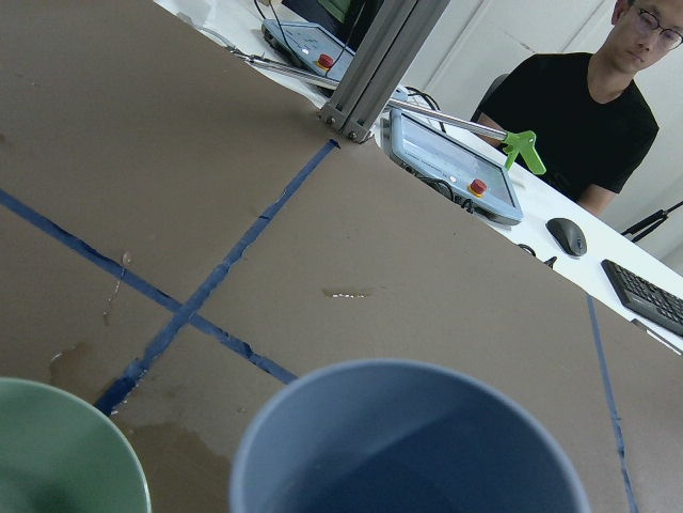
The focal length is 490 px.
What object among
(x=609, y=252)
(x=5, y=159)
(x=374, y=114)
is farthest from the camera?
(x=609, y=252)

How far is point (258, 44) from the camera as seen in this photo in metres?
0.99

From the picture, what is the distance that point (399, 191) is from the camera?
1.986 feet

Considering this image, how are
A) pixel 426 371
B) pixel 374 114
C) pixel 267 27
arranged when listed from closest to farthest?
pixel 426 371
pixel 374 114
pixel 267 27

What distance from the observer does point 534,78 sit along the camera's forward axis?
1419mm

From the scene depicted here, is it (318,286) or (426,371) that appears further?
(318,286)

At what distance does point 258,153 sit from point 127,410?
307mm

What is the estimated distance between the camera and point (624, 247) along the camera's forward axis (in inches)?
50.09

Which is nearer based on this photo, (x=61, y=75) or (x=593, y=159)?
(x=61, y=75)

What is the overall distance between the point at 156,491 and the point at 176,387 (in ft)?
0.19

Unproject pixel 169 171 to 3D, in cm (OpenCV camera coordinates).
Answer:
(-14.6, -7.0, 41.5)

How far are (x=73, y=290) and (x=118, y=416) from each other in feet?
0.28

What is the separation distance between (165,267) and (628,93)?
148.1 centimetres

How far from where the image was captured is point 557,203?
48.92 inches

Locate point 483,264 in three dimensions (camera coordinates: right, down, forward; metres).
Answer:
(0.167, 0.011, 0.586)

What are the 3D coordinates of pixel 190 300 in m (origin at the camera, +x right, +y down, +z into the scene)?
(-0.102, 0.031, 0.332)

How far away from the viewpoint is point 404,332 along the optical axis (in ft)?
1.39

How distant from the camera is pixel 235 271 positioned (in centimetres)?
37.3

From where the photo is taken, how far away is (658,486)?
17.87 inches

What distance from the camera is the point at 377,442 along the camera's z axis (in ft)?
0.63

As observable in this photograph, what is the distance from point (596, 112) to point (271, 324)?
1365mm

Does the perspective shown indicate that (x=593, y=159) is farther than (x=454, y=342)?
Yes

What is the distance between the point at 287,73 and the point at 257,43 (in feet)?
0.50
